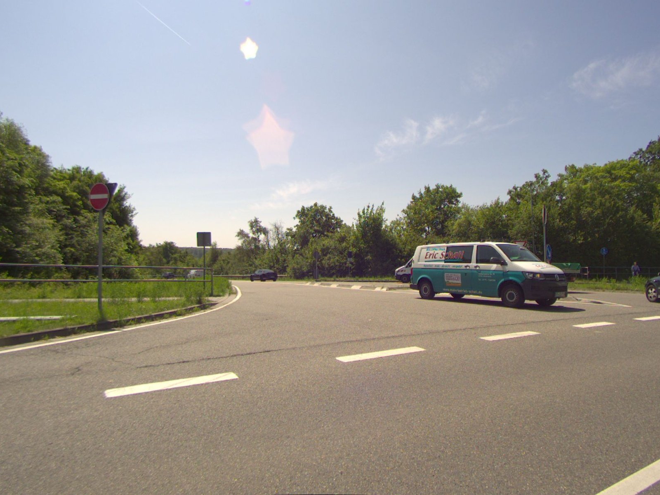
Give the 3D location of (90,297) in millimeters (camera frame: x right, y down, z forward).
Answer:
(-6867, 1383, 11503)

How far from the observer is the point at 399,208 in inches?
1763

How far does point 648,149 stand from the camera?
4289cm

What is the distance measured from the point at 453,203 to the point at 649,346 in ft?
122

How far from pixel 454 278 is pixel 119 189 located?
127 ft

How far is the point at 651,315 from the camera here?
9872 millimetres

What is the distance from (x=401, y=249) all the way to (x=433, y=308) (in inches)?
1136

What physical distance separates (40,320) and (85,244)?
26.4 m

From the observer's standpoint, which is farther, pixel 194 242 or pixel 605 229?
pixel 605 229

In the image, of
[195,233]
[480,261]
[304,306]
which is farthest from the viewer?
[195,233]

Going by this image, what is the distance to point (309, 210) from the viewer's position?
5509 cm

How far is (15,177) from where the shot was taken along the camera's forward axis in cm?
2256

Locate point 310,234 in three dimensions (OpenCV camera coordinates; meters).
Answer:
(-2.24, -1.39, 47.69)

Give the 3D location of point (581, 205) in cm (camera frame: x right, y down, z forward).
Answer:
(2171, -350, 3541)

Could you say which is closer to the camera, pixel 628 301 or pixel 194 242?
pixel 628 301

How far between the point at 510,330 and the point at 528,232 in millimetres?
31110

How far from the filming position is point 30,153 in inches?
1133

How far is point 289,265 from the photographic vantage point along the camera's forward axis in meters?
49.8

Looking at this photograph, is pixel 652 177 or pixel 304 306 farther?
pixel 652 177

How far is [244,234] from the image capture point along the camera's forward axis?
7135cm

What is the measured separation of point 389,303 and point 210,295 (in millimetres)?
6718

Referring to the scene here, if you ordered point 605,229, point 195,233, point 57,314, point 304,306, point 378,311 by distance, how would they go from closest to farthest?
point 57,314
point 378,311
point 304,306
point 195,233
point 605,229

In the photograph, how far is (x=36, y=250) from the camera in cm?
2342
